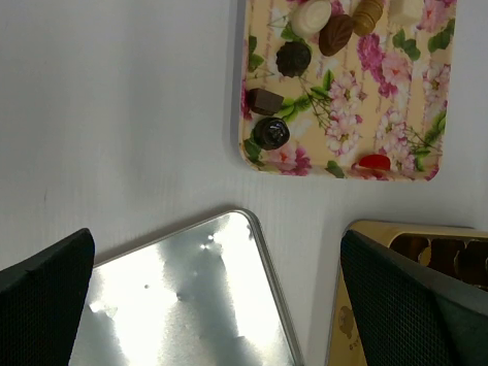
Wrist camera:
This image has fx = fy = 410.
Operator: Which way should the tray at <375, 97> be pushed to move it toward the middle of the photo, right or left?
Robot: Left
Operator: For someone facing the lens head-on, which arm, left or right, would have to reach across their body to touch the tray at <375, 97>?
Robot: Right
